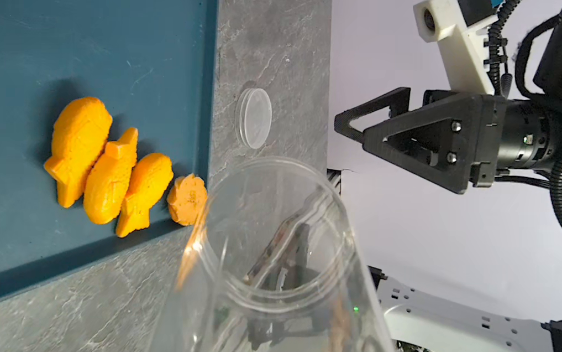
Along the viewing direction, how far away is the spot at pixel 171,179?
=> 30.6 centimeters
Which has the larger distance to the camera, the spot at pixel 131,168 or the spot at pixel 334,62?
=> The spot at pixel 334,62
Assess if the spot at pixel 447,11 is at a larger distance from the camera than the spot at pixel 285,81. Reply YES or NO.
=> NO
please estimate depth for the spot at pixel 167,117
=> 29.0 centimeters
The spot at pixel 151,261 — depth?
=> 30.3 centimeters
